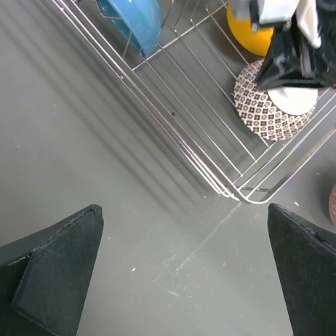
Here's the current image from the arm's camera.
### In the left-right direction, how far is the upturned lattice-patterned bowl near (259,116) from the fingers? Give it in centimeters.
It comes to 9.7 centimeters right.

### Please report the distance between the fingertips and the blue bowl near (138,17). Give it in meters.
I estimate 0.228 meters.

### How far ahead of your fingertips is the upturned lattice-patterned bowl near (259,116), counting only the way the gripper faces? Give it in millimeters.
I'd say 212 millimeters.

